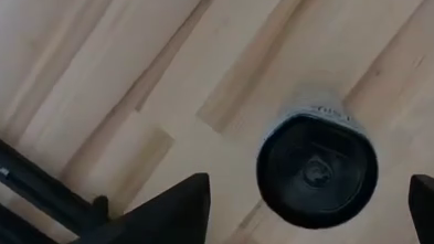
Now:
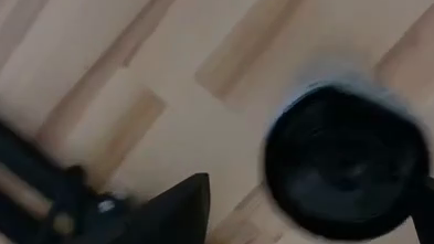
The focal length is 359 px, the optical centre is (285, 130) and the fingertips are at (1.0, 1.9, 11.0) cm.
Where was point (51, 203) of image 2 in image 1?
[77, 233]
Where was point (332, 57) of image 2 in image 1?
[309, 92]
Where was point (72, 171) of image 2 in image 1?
[97, 203]
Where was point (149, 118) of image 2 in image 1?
[160, 153]
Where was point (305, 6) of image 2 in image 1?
[285, 50]
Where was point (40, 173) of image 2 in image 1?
[68, 208]
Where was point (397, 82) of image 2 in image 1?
[363, 110]
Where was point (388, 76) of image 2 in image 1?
[355, 107]
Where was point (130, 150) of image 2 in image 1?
[145, 182]
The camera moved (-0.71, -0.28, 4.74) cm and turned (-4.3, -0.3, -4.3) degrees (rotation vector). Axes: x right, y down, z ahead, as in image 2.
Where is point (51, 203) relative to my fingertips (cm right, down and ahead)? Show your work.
In image 1: (77, 233)
Lens distortion: small
Without the rotation = (77, 233) rotated by (4.3, 0.3, 4.3) degrees = (77, 189)
Parallax in x = 77 - 51 = 26 px
Pixels from centre = 77 - 285 = -208 px
Depth = (focal length * move right - pixels from centre * move ahead) / parallax = (359 * (-0.71) - (-208) * 4.74) / 26 = (-254.89 - (-985.92)) / 26 = 731.03 / 26 = 28.1 cm
Right of the camera ~ -18.5 cm
Down from the camera ~ 5.8 cm
From the fingertips = (right, down, depth) - fingertips = (-18.5, 5.8, 28.1) - (1.0, 1.9, 11.0) = (-19.5, 3.9, 17.1) cm
Between the fingers? no
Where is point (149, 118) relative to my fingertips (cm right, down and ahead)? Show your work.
In image 1: (160, 153)
Lens distortion: small, but the parallax is too slight for a reliable depth
Depth ~ 27.6 cm
Right of the camera = (x - centre x) * depth / focal length = (149 - 285) * 27.6 / 359 = -10.5 cm
Down from the camera = (y - centre y) * depth / focal length = (118 - 130) * 27.6 / 359 = -0.9 cm
From the fingertips = (right, down, depth) - fingertips = (-10.5, -0.9, 27.6) - (1.0, 1.9, 11.0) = (-11.5, -2.8, 16.6) cm
Between the fingers? no
